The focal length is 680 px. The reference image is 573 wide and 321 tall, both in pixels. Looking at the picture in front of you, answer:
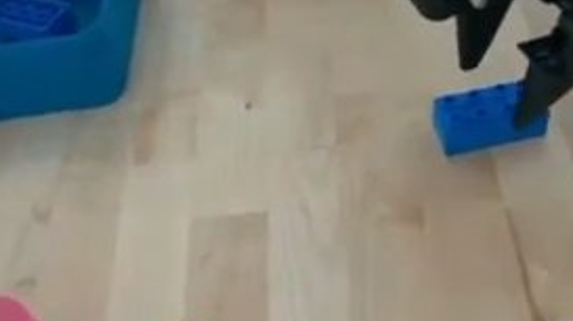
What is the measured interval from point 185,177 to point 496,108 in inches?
7.84

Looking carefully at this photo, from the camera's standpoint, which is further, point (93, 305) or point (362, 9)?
point (362, 9)

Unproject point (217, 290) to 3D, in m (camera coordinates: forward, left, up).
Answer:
(0.388, 0.040, -0.075)

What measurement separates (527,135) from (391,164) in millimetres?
86

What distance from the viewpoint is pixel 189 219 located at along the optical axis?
16.75 inches

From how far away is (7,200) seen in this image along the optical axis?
46.2cm

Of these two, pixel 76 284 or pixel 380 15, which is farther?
pixel 380 15

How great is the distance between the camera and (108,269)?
411mm

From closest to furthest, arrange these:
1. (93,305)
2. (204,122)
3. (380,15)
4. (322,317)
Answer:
1. (322,317)
2. (93,305)
3. (204,122)
4. (380,15)

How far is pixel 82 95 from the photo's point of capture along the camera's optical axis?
49.5 centimetres

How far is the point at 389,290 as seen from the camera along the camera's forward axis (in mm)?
369

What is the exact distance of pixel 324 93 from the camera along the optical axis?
0.480 metres

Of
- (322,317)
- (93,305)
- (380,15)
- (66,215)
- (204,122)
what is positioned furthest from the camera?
(380,15)

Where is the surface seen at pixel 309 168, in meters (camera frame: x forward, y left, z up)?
(0.437, -0.015, -0.006)

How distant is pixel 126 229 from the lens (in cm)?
42.9

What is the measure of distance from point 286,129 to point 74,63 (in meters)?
0.147

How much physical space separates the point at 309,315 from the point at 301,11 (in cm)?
26.4

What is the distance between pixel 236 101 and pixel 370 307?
0.623 feet

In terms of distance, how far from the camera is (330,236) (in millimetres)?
400

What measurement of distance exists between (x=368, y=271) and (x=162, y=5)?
307 mm

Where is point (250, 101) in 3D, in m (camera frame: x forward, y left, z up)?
(0.485, 0.024, 0.039)

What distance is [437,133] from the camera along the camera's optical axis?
42.9 centimetres
